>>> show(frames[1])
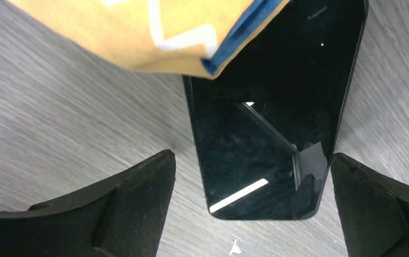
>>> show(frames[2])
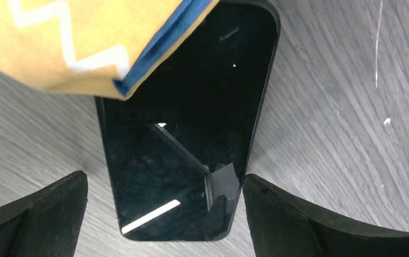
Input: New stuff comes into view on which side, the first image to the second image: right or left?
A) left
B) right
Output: B
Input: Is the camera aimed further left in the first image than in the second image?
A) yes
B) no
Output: A
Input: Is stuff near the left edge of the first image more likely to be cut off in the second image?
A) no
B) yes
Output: B
